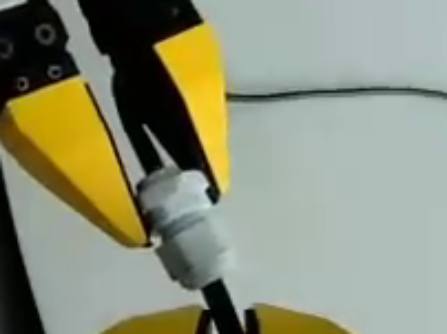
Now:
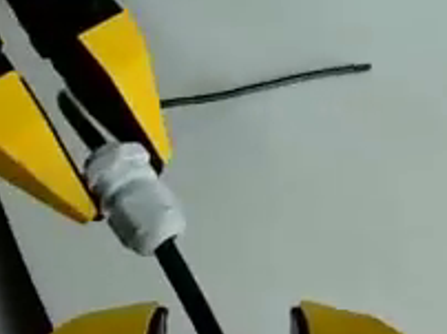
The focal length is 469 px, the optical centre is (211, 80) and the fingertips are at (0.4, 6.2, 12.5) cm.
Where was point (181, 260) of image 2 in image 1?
[226, 297]
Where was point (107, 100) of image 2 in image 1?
[174, 121]
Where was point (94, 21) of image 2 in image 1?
[171, 29]
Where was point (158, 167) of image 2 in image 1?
[214, 197]
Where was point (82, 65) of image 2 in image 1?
[153, 77]
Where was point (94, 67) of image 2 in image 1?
[165, 82]
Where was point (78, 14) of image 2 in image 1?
[155, 18]
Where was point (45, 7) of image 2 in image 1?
[118, 3]
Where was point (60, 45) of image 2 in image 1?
[131, 50]
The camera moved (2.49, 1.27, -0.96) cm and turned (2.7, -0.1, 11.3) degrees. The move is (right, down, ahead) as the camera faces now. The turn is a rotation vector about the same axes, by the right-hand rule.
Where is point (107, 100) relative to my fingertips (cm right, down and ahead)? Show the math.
Same point in image 1: (174, 121)
Lens distortion: small
Corrected for the turn = (174, 121) rotated by (-2.7, 0.1, -11.3) degrees = (186, 150)
Shift in x = 186 − 107 = 79 px
Pixels from centre = 186 − 211 = -25 px
Depth = (focal length × move right − pixels from centre × move ahead) / shift = (469 × 2.49 − (-25) × (-0.96)) / 79 = (1167.81 − 24) / 79 = 1143.81 / 79 = 14.5 cm
Right of the camera = (x − centre x) × depth / focal length = (107 − 211) × 14.5 / 469 = -3.2 cm
Down from the camera = (y − centre y) × depth / focal length = (100 − 80) × 14.5 / 469 = 0.6 cm
From the fingertips = (right, down, depth) − fingertips = (-3.2, 0.6, 14.5) − (0.4, 6.2, 12.5) = (-3.6, -5.6, 2.0) cm
Between the fingers? no
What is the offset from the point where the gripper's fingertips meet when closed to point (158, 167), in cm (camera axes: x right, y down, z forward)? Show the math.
Same point in image 1: (214, 197)
Lens distortion: small
Corrected for the turn = (214, 197) rotated by (-2.7, 0.1, -11.3) degrees = (240, 218)
Shift in x = 240 − 158 = 82 px
Pixels from centre = 240 − 211 = 29 px
Depth = (focal length × move right − pixels from centre × move ahead) / shift = (469 × 2.49 − 29 × (-0.96)) / 82 = (1167.81 − (-27.84)) / 82 = 1195.65 / 82 = 14.6 cm
Right of the camera = (x − centre x) × depth / focal length = (158 − 211) × 14.6 / 469 = -1.6 cm
Down from the camera = (y − centre y) × depth / focal length = (167 − 80) × 14.6 / 469 = 2.7 cm
From the fingertips = (right, down, depth) − fingertips = (-1.6, 2.7, 14.6) − (0.4, 6.2, 12.5) = (-2.0, -3.5, 2.1) cm
Between the fingers? no
